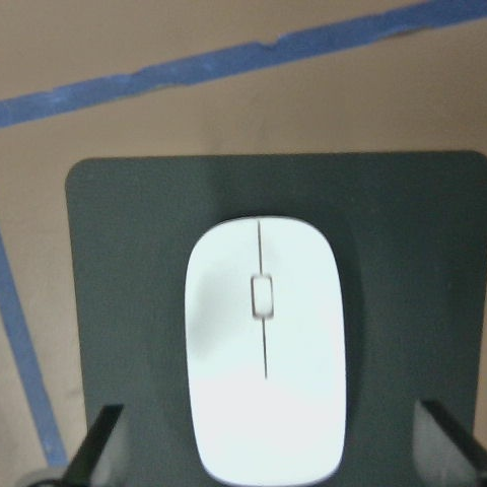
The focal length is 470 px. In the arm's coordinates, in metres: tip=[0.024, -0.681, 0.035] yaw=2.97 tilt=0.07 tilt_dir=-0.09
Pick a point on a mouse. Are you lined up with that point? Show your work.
Mouse: pixel (265, 356)
Spot straight below the gripper: (267, 389)
Offset right in the picture ≈ 0.000 m
Offset up in the picture ≈ 0.013 m
Picture right, in the arm's axes = (cos(yaw), sin(yaw)) = (cos(2.97), sin(2.97)) = (-0.985, 0.171)
Picture up, in the arm's axes = (-sin(yaw), cos(yaw)) = (-0.171, -0.985)
Move = offset right × picture right + offset up × picture up = 0.000 × (-0.985, 0.171) + 0.013 × (-0.171, -0.985) = (-0.002, -0.013) m
Target = tip + move = (0.024, -0.681) + (-0.002, -0.013) = (0.022, -0.694) m
Length of the move = √((-0.002)² + (-0.013)²) = 0.013 m
Lined up (within 0.02 m)? 0.013 < 0.02, so yes
